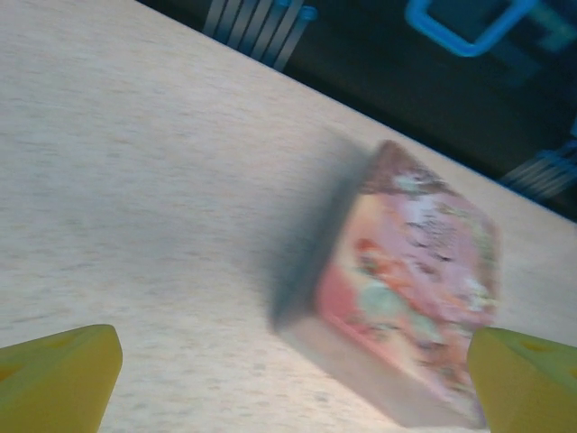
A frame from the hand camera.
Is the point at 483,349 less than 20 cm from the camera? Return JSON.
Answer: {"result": true}
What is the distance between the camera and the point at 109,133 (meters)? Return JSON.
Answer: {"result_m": 0.338}
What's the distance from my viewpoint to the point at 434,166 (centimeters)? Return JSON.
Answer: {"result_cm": 59.6}
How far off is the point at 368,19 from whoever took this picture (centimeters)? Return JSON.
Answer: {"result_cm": 47.2}
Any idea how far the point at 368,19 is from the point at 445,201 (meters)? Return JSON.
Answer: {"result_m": 0.271}
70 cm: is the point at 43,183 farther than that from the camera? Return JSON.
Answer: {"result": false}
